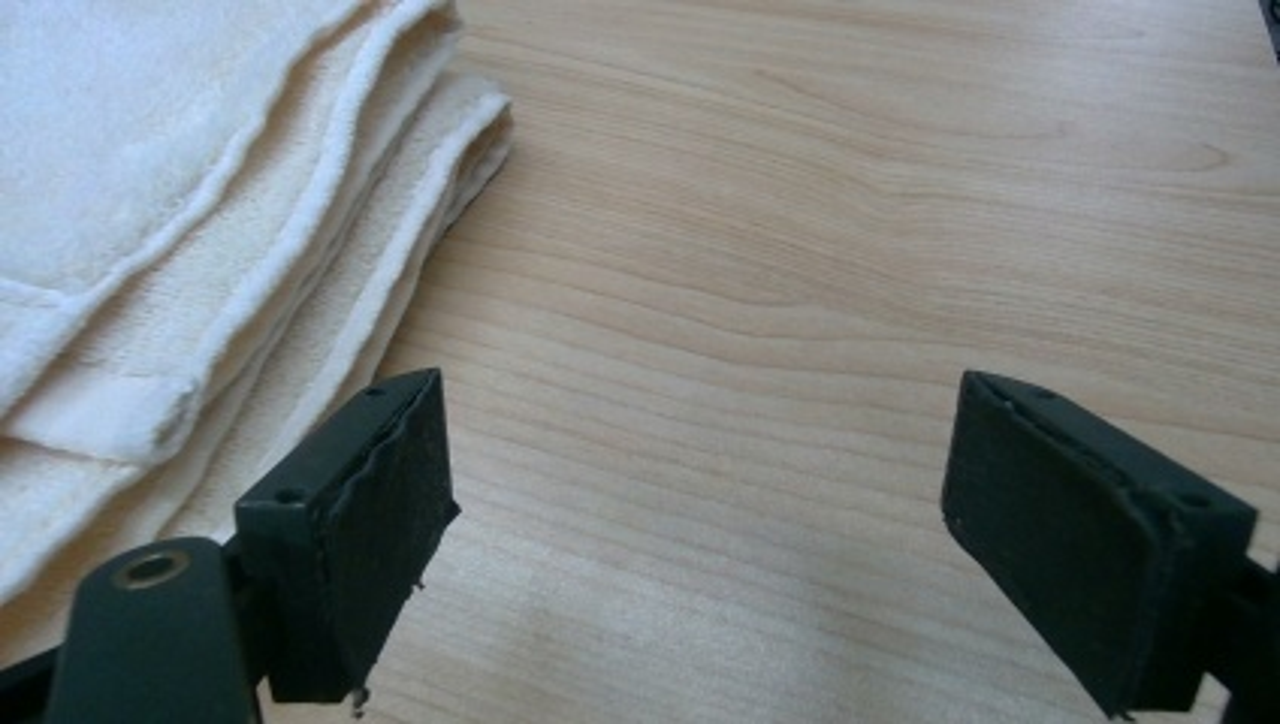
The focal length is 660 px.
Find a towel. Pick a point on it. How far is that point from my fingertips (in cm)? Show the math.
Where the fingertips would meet: pixel (690, 412), depth ≈ 11.2 cm
Towel: pixel (236, 333), depth ≈ 11.7 cm
Ahead = object depth - fingertip depth = 11.7 - 11.2 = 0.5 cm
Right of the fingertips ≈ -8.1 cm
Down from the fingertips ≈ -1.4 cm
Total distance = √(ahead² + right² + down²) = √(0.5² + (-8.1)² + (-1.4)²) = 8.2 cm
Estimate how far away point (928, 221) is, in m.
0.18
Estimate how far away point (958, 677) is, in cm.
11.3
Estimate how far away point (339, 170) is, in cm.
13.7
